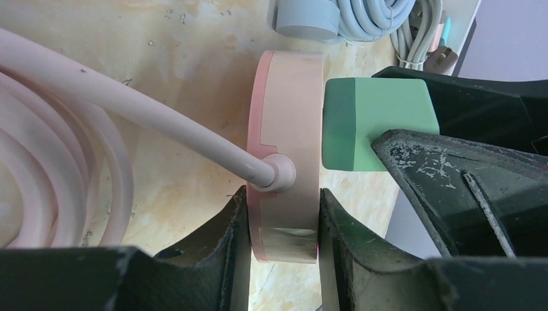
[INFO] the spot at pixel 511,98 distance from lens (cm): 14
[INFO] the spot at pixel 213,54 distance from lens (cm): 15
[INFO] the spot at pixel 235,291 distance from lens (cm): 9
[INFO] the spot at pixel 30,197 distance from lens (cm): 10
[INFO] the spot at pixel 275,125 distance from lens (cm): 11
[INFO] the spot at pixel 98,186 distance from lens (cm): 13
